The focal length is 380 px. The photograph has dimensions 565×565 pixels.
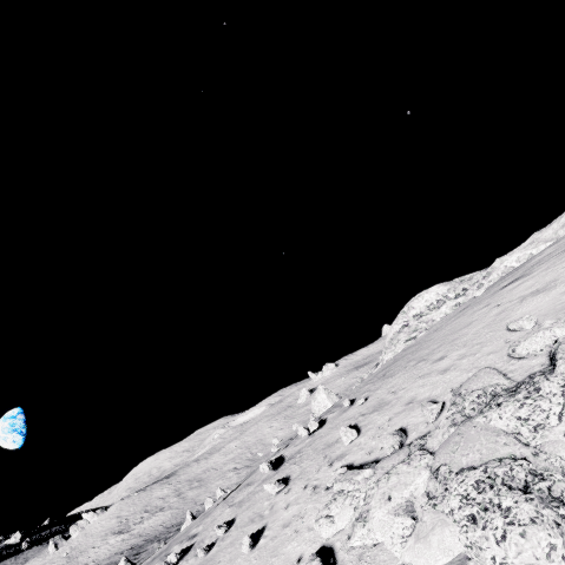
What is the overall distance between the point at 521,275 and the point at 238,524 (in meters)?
12.6

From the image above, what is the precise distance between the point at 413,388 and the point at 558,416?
5.18m

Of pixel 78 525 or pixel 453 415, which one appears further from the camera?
pixel 78 525

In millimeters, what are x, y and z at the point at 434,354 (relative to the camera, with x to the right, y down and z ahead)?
(4827, 2334, 11588)

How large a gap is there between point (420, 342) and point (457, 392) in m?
7.14

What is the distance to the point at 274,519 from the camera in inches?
338

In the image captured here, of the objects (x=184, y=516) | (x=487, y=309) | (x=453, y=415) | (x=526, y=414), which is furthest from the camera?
(x=184, y=516)

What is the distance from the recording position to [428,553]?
4454mm

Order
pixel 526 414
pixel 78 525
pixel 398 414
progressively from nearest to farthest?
pixel 526 414 < pixel 398 414 < pixel 78 525

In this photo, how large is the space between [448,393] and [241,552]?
603cm

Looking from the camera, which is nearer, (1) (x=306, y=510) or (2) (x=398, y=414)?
(1) (x=306, y=510)

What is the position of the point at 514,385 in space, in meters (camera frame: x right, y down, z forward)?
(4.38, 1.96, 6.79)

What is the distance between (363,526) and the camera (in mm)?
5433

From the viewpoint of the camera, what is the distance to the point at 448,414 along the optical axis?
23.9 ft

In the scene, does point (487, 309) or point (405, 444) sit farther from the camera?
point (487, 309)

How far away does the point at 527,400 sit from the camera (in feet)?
18.6

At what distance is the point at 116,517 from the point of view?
66957 millimetres

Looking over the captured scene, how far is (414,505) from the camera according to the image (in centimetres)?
541

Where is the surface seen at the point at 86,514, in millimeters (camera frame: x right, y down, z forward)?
(-37667, 45254, 71244)

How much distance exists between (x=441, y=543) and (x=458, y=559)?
26 centimetres

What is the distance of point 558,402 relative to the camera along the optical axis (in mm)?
5284

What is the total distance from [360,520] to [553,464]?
2.87 metres

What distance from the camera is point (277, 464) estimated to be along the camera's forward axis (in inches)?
495
